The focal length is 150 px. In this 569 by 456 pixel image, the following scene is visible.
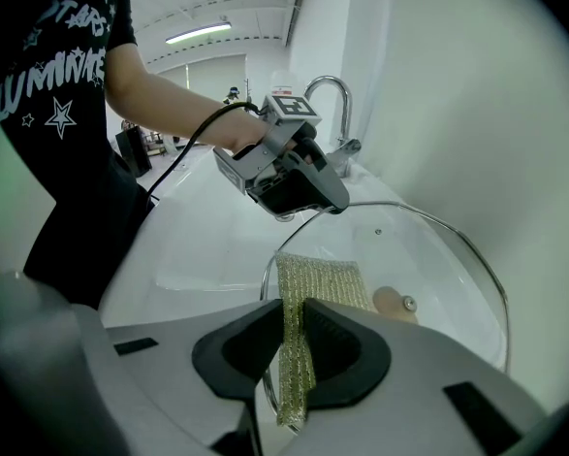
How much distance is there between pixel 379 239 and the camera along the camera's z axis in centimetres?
23.8

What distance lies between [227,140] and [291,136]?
9.0 cm

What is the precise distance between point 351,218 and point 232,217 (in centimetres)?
33.5

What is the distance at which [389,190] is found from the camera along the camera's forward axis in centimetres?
27.7

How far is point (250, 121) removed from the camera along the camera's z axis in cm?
17.4

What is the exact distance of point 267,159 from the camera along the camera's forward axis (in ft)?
0.562

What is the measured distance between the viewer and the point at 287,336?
10.4cm

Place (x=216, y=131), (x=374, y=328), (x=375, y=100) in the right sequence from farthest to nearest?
(x=375, y=100) → (x=216, y=131) → (x=374, y=328)

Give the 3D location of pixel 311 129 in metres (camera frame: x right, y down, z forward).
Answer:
(0.036, -0.135, 0.175)

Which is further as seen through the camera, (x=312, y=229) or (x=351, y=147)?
(x=312, y=229)

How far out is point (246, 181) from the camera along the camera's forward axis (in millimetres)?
173

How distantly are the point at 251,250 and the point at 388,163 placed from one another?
521mm

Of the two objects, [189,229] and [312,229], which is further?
[312,229]

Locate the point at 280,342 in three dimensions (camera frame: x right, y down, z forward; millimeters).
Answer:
(-4, 92, 101)

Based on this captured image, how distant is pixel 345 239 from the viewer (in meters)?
0.273

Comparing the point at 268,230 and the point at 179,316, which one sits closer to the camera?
the point at 179,316

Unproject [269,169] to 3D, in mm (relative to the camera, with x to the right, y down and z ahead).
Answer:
(-19, -75, 179)

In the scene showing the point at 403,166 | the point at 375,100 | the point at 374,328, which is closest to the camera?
the point at 374,328

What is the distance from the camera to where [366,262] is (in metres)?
0.211

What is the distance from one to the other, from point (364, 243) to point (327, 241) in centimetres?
9.6

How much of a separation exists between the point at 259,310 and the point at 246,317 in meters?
0.012

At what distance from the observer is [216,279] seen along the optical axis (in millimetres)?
289

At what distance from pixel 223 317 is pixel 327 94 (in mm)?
848
